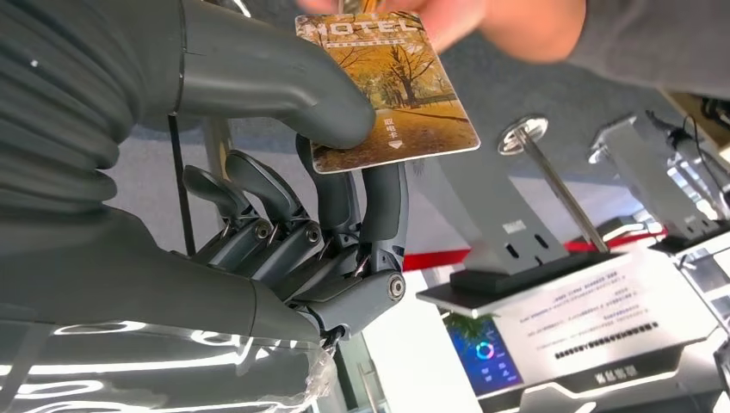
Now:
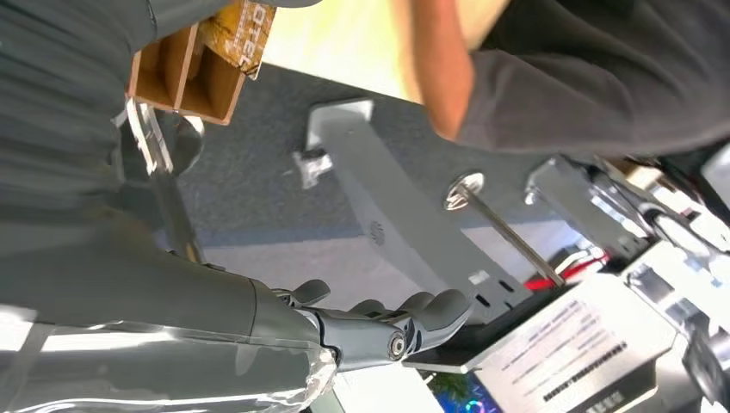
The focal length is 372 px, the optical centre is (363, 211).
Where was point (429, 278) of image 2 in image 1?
[461, 218]
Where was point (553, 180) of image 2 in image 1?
[627, 140]
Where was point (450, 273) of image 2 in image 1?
[485, 219]
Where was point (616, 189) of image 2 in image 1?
[702, 162]
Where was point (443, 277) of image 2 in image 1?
[477, 222]
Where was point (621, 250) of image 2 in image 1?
[684, 230]
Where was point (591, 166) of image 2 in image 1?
[679, 129]
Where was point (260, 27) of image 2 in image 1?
out of view
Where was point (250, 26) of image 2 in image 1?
out of view
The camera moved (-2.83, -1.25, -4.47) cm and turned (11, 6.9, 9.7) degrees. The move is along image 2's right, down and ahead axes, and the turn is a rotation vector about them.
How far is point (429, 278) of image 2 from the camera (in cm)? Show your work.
Same point in image 1: (461, 218)
Lens distortion: small
Corrected for the turn = (461, 218) rotated by (-11, -6.9, -9.7) degrees = (422, 276)
Disparity in x = 422 - 429 = -7 px, too small to triangulate
Depth: about 109.8 cm
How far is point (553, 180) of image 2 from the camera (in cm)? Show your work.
Same point in image 1: (627, 140)
Lens distortion: small
Corrected for the turn = (627, 140) rotated by (-11, -6.9, -9.7) degrees = (551, 179)
Disparity in x = 551 - 553 = -2 px, too small to triangulate
Depth: about 281.3 cm
